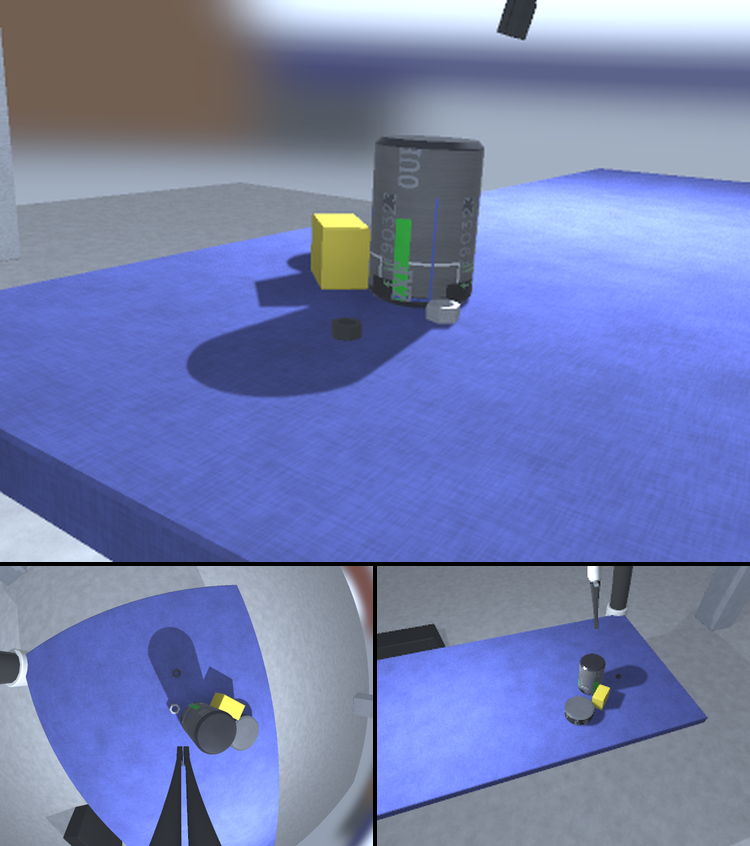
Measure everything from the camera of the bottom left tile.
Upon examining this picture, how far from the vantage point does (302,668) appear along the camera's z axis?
1333mm

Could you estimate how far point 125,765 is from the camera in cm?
33.2

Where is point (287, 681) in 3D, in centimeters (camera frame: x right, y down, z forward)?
(92.6, -22.6, 129.5)

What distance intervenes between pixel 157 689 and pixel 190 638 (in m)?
0.13

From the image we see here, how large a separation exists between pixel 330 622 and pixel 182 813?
2677 mm

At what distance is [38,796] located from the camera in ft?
2.93

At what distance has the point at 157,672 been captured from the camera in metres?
0.32

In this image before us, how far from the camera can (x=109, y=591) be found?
842 millimetres

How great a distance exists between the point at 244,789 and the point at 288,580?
2.00m

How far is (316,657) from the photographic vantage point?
1381mm

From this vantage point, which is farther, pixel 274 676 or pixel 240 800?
pixel 274 676

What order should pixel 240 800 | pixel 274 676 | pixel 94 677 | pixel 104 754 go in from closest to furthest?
pixel 94 677 → pixel 104 754 → pixel 240 800 → pixel 274 676

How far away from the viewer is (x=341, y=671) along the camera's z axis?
1.59 meters

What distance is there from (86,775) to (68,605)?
3.767ft

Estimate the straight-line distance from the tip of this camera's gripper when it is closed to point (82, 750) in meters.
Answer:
0.27

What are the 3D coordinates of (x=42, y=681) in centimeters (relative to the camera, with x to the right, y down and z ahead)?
(-31.5, -5.4, 25.8)

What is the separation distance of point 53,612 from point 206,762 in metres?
1.33

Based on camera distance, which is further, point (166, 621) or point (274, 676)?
point (274, 676)

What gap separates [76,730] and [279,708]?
1.48 m

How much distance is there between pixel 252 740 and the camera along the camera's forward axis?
1.184 feet

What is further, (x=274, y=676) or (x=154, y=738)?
(x=274, y=676)

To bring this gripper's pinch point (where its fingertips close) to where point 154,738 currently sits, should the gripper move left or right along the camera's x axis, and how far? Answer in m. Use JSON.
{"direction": "left", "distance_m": 0.065}

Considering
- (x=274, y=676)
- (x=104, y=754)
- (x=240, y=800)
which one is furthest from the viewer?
(x=274, y=676)

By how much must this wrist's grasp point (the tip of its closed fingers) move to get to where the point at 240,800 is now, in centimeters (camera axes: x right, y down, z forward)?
(17.4, 24.8, 26.3)

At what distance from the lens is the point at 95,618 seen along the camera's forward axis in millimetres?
269

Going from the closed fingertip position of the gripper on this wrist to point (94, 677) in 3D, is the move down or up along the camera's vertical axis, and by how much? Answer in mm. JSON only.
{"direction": "up", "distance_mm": 105}

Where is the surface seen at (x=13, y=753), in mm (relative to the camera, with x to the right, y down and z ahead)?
(-1496, 409, 791)
